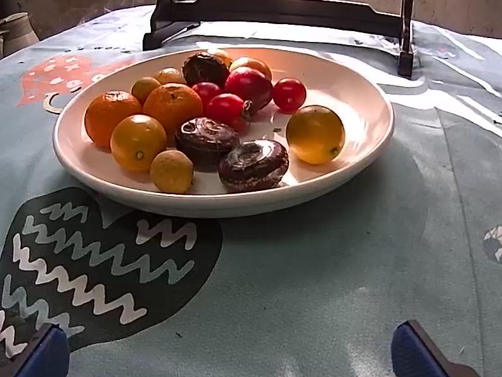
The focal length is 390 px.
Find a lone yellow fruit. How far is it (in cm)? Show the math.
Location: (315, 134)
Edge pixels: (306, 107), (325, 164)
Apparent size = sqrt((325 - 306)^2 + (164 - 107)^2) = 60 px
Actual size ≈ 3.9 cm
Depth = focal length * actual size / apparent size = 390 * 3.9 / 60 = 25.4 cm
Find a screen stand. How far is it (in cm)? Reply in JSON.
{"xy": [283, 17], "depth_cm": 48.8}
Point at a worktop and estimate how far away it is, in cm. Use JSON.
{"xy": [302, 309], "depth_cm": 17.8}
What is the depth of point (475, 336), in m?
0.151
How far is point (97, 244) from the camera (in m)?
0.222
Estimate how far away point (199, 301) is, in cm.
18.7
